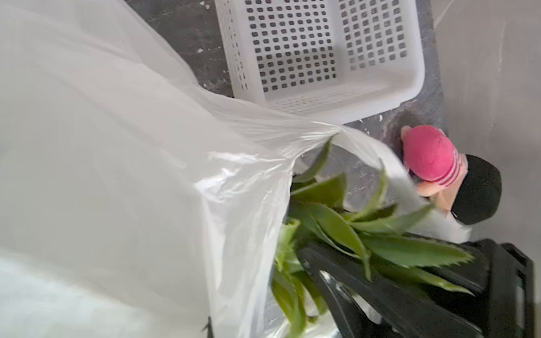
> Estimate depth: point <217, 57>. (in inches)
about 15.5 in
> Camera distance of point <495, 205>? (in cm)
about 59.4 cm
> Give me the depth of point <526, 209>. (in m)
about 0.674 m
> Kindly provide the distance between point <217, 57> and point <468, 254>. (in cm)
about 32.2 cm
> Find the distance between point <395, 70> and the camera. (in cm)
about 46.3 cm
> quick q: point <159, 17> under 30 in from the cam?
yes
